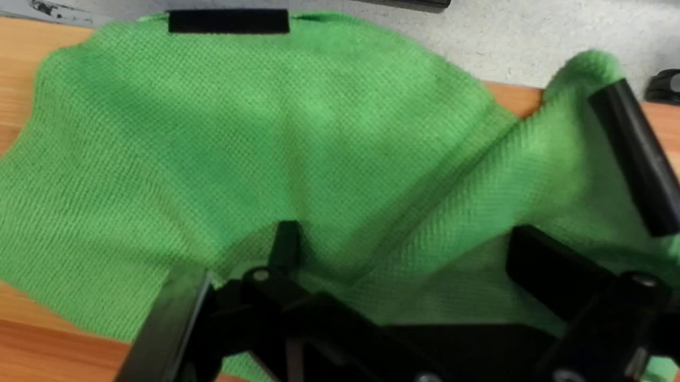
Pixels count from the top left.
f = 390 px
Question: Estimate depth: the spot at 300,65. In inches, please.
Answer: 5.9 in.

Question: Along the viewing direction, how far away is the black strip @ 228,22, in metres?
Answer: 0.154 m.

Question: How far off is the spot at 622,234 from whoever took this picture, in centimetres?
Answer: 13.9 cm.

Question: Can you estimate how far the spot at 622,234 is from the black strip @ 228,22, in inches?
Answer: 6.6 in.

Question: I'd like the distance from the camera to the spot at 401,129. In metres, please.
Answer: 0.147 m.

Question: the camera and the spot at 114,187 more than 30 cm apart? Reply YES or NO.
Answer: NO.

